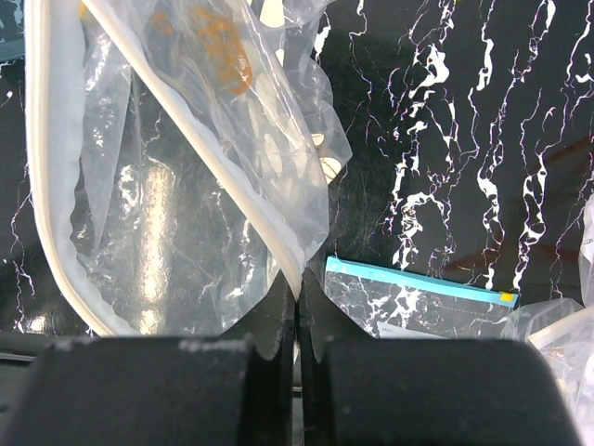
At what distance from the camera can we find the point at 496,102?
1.271 feet

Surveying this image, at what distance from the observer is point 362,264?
0.399m

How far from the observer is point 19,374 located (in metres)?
0.410

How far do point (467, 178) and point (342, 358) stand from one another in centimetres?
41.1

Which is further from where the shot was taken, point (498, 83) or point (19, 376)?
point (19, 376)

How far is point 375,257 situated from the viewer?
16.04 inches

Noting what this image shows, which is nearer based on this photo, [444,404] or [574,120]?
[444,404]

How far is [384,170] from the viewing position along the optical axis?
394 millimetres

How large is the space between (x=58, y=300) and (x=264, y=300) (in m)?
0.399

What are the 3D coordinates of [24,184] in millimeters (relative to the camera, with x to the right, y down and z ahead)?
(-292, -45, 380)

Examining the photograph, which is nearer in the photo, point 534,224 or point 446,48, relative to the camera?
point 446,48

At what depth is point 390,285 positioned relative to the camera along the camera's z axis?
0.410 metres

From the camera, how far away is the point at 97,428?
29mm

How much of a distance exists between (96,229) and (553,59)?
52.4 cm

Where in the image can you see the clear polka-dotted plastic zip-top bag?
[168, 233]

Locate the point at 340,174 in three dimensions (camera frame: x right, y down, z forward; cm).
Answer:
(4.2, -5.7, 39.2)

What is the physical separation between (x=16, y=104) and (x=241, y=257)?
0.279m

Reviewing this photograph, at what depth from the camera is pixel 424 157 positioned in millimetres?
393
